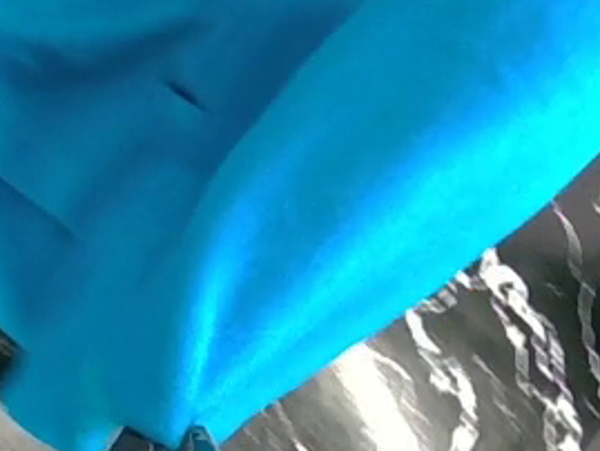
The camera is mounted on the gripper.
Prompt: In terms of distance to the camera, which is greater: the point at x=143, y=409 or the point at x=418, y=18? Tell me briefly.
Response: The point at x=418, y=18, I'd say.

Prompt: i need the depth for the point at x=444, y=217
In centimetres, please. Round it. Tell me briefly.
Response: The depth is 16 cm.

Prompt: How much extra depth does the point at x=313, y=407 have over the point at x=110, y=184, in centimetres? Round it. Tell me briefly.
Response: It's 9 cm farther away.

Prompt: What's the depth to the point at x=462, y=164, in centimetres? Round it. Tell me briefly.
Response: About 16 cm from the camera.

